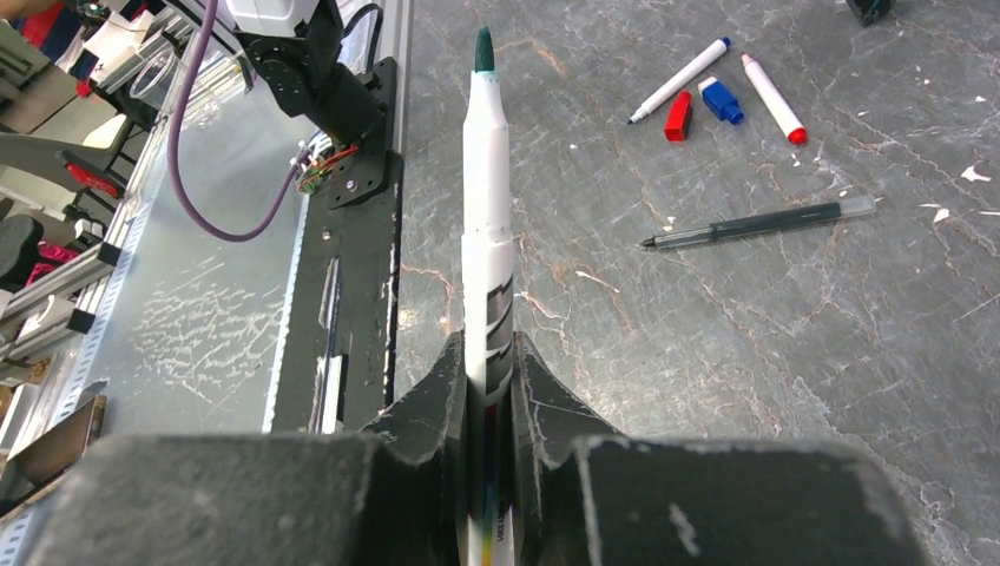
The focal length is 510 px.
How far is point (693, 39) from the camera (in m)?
0.37
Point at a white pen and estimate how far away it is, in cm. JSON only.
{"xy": [717, 50], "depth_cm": 34.5}
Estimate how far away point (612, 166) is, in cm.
35.5
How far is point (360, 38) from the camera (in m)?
0.64
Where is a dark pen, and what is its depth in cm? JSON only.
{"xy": [855, 206], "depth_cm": 25.8}
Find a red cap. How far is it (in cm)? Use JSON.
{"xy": [678, 118], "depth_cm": 33.0}
